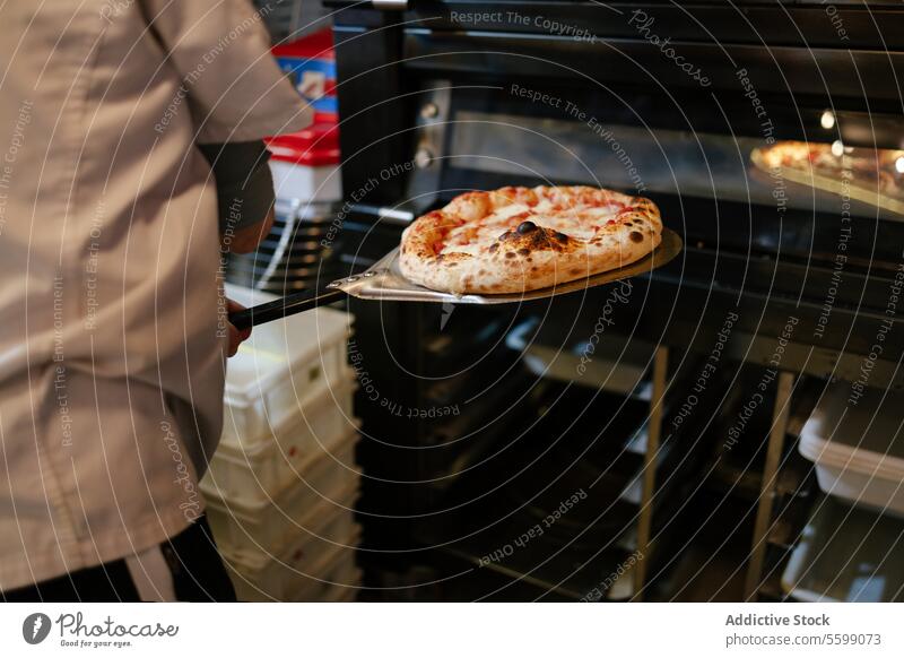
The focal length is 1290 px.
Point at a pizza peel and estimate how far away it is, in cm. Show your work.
Location: (406, 289)
Endpoints: (229, 317), (680, 249)
Size in the image = sqrt((680 - 229)^2 + (317 - 249)^2) = 456 px
Physical size: about 49.1 cm
Distance = focal length * physical size / size in the image = 1290 * 49.1 / 456 = 138.9 cm
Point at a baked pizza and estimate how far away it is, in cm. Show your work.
Location: (528, 239)
Endpoints: (399, 257), (661, 223)
Size in the image = sqrt((661 - 399)^2 + (257 - 223)^2) = 264 px
Physical size: about 29.9 cm
Distance = focal length * physical size / size in the image = 1290 * 29.9 / 264 = 146.1 cm
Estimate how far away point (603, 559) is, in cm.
200.6
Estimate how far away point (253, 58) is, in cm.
129.9
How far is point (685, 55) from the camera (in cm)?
160.0
